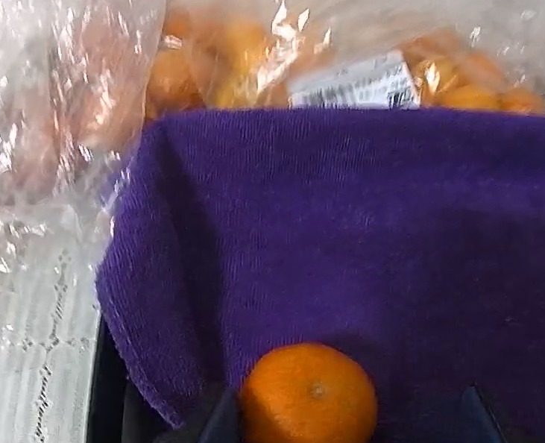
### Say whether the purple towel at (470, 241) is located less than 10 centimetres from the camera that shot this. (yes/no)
no

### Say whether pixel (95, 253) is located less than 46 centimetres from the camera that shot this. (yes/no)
yes

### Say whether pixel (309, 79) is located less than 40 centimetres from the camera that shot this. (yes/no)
yes

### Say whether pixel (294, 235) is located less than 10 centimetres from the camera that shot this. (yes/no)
no

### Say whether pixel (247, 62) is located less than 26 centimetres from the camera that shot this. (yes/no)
yes

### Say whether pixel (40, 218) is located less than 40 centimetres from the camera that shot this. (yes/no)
yes

